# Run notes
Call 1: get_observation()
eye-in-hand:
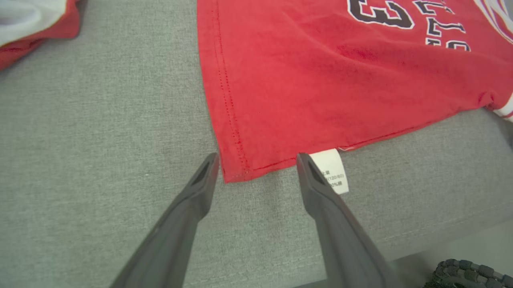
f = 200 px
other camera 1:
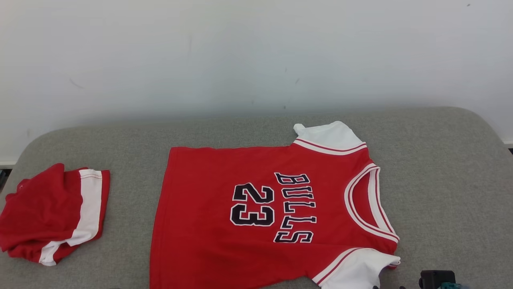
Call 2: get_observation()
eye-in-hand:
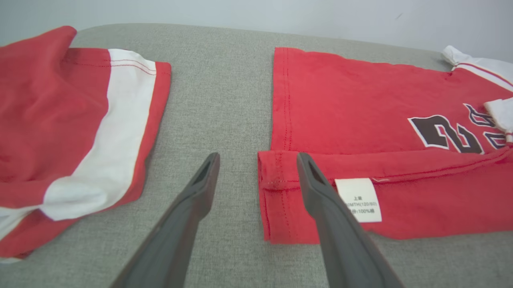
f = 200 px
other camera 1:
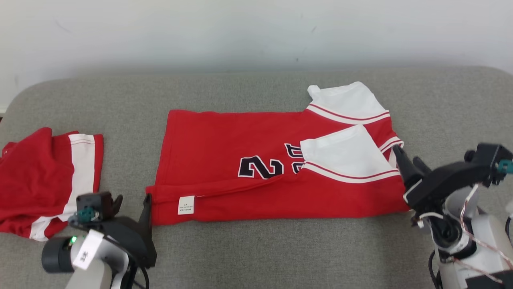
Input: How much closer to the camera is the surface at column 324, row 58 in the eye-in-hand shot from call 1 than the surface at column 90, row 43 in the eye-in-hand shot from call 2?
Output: 10.4 centimeters
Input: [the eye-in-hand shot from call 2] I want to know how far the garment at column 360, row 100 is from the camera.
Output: 20.1 centimeters
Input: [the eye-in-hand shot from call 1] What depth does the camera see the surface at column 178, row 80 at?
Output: 14.0 centimeters
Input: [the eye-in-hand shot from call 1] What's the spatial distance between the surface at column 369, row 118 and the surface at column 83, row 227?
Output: 20.9 centimeters
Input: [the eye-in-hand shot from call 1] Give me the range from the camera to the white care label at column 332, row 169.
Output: 12.5 centimeters
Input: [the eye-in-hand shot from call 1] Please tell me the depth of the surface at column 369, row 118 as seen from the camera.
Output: 15.1 centimeters
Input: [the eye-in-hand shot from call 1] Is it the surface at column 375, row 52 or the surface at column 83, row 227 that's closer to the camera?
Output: the surface at column 83, row 227
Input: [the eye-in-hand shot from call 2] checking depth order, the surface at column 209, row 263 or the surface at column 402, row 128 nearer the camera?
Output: the surface at column 209, row 263
